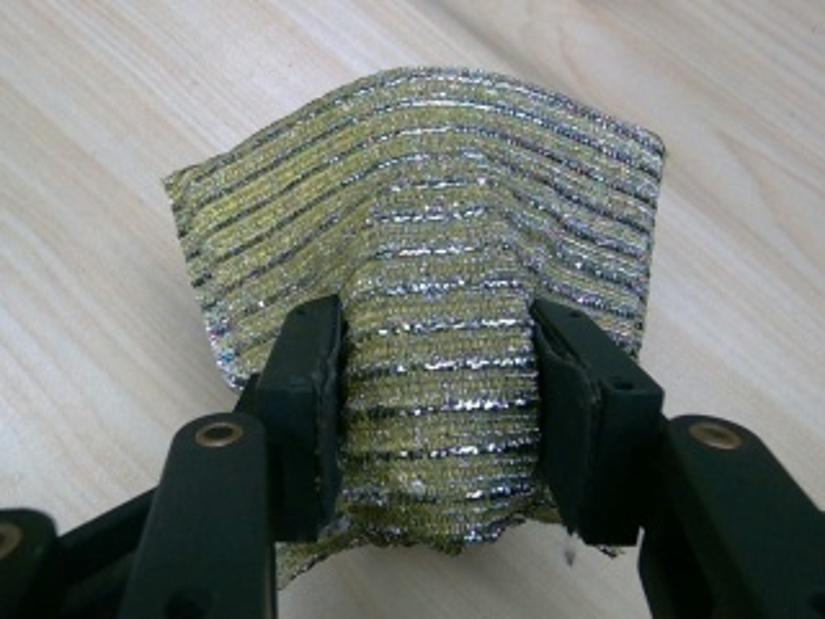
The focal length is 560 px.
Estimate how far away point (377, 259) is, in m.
0.095
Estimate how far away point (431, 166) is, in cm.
10.3
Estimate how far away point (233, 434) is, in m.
0.070
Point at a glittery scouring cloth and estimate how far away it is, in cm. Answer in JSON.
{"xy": [442, 197], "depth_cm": 9.9}
